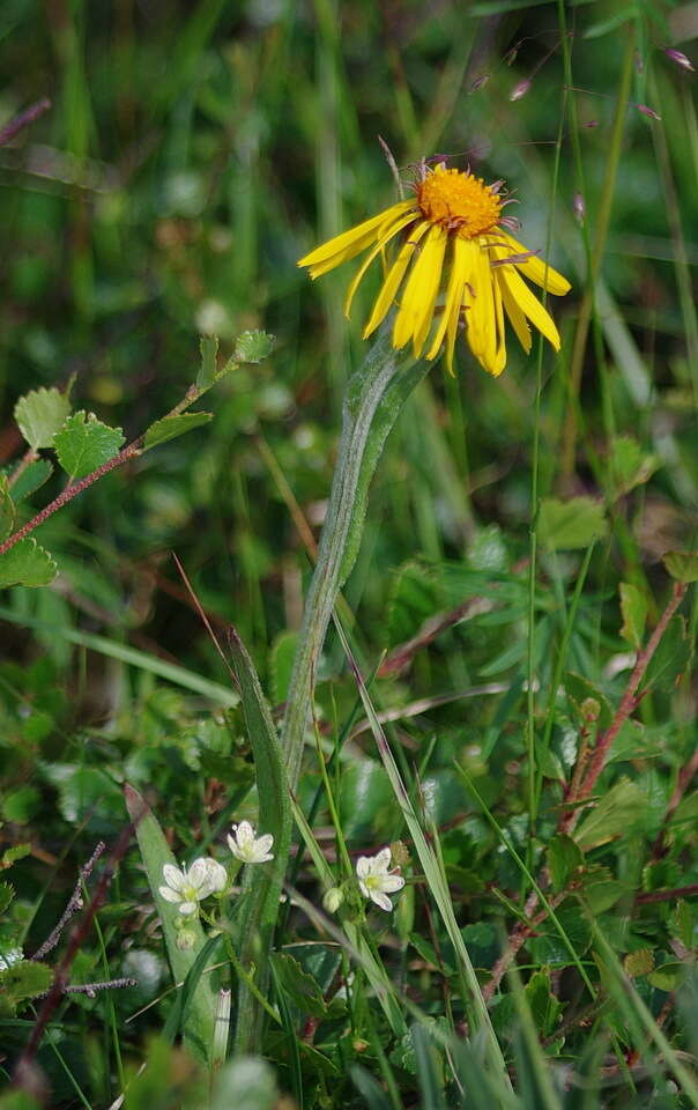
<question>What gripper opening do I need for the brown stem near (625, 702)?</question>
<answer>0.1 inches</answer>
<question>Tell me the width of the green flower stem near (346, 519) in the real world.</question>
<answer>0.2 inches</answer>
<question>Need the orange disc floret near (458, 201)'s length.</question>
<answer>0.5 inches</answer>
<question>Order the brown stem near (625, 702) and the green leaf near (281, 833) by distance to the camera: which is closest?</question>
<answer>the green leaf</answer>
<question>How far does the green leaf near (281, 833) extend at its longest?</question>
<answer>2.6 inches</answer>
